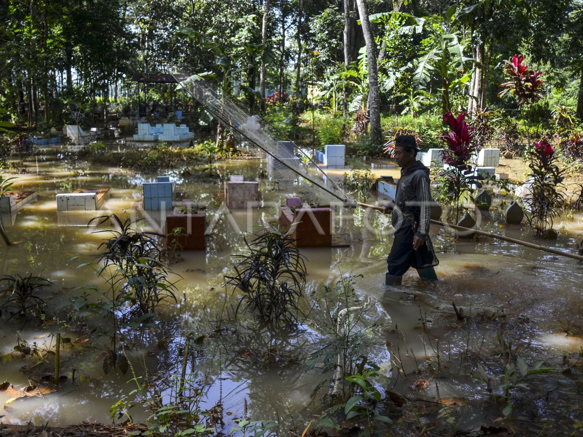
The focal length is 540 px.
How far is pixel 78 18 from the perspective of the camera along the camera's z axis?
2434cm

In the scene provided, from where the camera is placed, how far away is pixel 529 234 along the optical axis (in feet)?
26.1

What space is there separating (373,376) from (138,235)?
246cm

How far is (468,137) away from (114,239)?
5.41 m

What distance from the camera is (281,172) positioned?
12271mm

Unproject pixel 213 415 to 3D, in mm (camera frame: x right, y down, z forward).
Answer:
(-467, 1186, 3243)

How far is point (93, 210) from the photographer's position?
29.9 feet

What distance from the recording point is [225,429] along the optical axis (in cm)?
322

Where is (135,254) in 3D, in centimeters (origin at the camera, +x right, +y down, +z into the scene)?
(-138, 32, 477)

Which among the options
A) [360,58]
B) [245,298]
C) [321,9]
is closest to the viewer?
[245,298]

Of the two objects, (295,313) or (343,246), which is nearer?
(295,313)

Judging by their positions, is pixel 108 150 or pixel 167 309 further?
pixel 108 150

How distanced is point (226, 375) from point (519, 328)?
99.9 inches

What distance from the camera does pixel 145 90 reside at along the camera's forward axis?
29.9m

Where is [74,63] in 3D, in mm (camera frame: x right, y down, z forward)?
(-10781, -7702, 26734)

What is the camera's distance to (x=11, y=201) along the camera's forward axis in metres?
9.07

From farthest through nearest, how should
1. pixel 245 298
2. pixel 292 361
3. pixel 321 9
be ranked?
pixel 321 9
pixel 245 298
pixel 292 361

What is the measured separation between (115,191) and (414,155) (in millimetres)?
7548

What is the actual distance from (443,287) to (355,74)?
1384 centimetres

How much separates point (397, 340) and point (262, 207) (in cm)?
552

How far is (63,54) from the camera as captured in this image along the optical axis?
26.6m

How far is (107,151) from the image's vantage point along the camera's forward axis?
16.8 m

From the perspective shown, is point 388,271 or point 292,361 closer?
point 292,361
